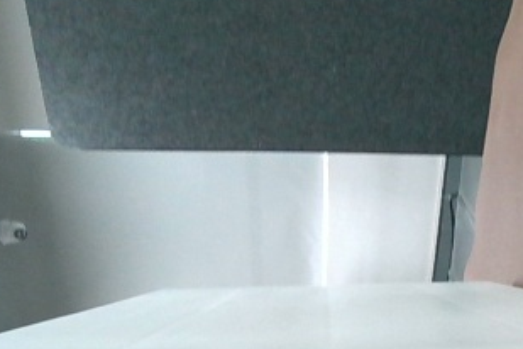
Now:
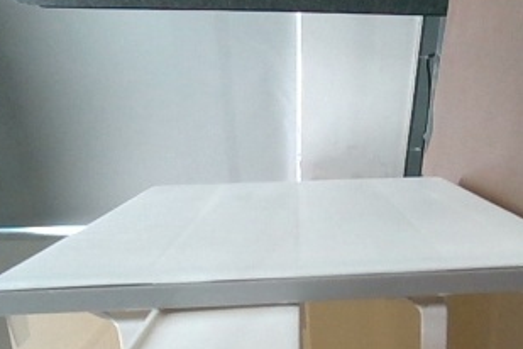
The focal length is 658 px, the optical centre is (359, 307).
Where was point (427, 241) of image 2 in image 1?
[505, 326]
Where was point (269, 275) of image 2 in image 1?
out of view
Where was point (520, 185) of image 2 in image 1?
out of view
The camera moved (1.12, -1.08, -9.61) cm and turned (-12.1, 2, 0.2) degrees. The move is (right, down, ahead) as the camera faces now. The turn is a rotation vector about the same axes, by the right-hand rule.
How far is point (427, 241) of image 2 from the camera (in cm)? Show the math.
Match in image 1: (505, 326)
Lens distortion: small
Corrected for the turn = (505, 326) rotated by (12.1, -2, -0.2) degrees = (483, 186)
Disparity in x = 483 − 427 = 56 px
Pixels from centre = 483 − 359 = 124 px
Depth = (focal length × move right − pixels from centre × move ahead) / disparity = (658 × 1.12 − 124 × (-9.61)) / 56 = (736.96 − (-1191.64)) / 56 = 1928.6 / 56 = 34.4 cm
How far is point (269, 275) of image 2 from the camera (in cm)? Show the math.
Match in image 1: out of view, so can't triangulate
Depth ≈ 28.6 cm
